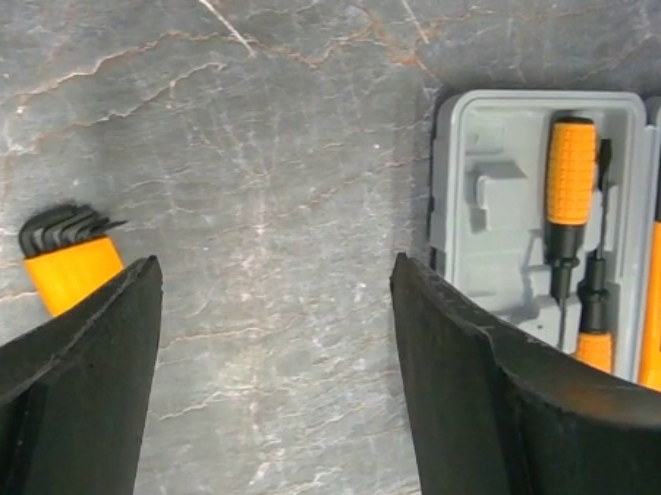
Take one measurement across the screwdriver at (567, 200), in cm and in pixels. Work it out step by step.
Actual size ~ 10.4 cm
Edge pixels: (560, 309), (574, 118)
Size in pixels = sqrt((574 - 560)**2 + (309 - 118)**2) = 192 px
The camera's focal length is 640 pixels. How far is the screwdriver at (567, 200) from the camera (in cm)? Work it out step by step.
Depth = focal length * actual size / size in pixels = 640 * 10.4 / 192 = 34.7 cm
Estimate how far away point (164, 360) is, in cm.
29.5
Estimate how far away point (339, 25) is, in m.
0.298
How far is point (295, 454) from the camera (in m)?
0.324
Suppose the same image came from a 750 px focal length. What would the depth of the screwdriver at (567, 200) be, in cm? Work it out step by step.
Depth = focal length * actual size / size in pixels = 750 * 10.4 / 192 = 40.6 cm
